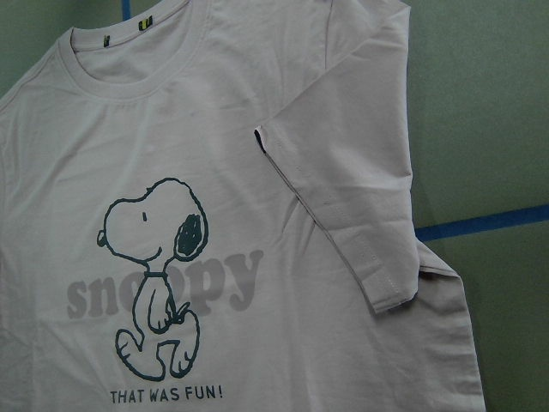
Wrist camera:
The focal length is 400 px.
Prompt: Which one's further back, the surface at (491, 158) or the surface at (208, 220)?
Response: surface at (208, 220)

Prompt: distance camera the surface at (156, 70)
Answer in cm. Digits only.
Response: 38.6

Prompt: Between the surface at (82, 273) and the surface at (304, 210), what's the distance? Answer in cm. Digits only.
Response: 22.9

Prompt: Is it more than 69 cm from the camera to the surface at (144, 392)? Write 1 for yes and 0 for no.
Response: 0

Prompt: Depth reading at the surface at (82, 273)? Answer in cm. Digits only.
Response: 38.3

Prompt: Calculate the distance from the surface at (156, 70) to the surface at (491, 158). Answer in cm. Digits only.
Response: 30.3

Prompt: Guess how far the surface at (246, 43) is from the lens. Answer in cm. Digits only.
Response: 35.3

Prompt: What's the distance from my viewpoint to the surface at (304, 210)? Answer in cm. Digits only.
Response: 31.1

